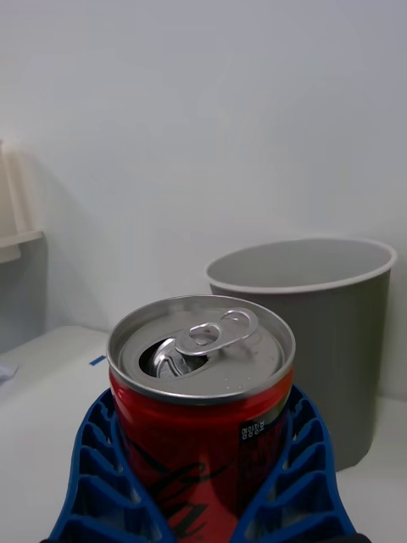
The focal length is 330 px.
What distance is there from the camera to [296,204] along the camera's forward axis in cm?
45.6

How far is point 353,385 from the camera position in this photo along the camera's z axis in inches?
13.10

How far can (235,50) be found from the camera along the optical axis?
0.445 metres

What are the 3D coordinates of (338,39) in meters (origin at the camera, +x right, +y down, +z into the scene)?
(0.155, -0.264, 0.374)

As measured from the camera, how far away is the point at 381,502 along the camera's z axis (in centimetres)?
32.5

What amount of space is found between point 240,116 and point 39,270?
0.717m

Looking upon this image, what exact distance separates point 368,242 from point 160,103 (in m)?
0.388

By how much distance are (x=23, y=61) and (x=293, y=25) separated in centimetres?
60.5

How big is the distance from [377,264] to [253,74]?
29.4cm

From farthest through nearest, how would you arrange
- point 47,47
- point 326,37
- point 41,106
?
point 41,106, point 47,47, point 326,37

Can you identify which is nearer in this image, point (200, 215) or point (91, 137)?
point (200, 215)

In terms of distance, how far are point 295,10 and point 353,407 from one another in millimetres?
456

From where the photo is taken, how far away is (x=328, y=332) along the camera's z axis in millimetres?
301

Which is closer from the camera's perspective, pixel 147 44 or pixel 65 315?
pixel 147 44

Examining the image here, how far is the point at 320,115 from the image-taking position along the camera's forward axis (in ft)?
1.341

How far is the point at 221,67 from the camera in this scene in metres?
0.464

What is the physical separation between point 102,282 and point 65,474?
441mm

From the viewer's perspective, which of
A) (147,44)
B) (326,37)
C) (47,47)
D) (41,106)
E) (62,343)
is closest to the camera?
(326,37)

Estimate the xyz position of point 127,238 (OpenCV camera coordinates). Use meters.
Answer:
(-0.155, -0.069, 0.692)

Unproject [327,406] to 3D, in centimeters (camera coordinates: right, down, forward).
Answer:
(12.8, 13.7, 33.7)

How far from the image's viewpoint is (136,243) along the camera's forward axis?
678 millimetres

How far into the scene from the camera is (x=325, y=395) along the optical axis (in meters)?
0.331

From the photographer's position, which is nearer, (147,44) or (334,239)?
(334,239)
